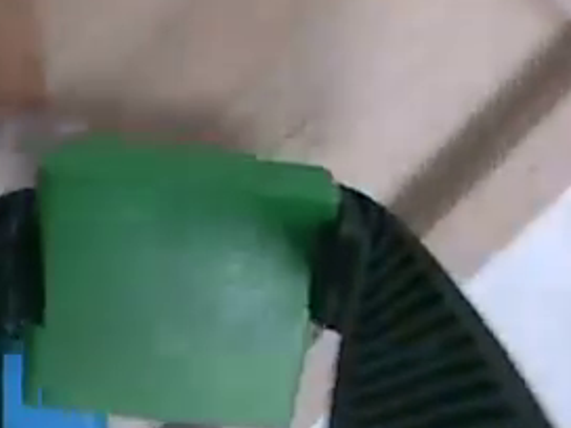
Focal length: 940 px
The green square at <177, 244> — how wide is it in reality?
Around 1.3 in.
